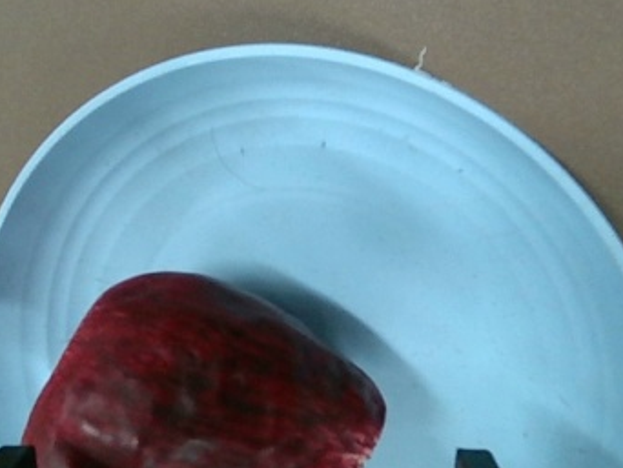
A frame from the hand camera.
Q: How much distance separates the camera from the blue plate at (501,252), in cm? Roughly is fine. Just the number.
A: 18
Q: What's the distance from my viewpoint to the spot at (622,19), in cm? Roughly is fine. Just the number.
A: 17
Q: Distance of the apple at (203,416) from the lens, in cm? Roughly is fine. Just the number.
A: 15
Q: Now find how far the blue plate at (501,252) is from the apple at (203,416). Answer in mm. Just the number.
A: 86
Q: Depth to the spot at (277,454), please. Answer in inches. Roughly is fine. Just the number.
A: 6
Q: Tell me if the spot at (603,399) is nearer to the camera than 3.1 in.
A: no
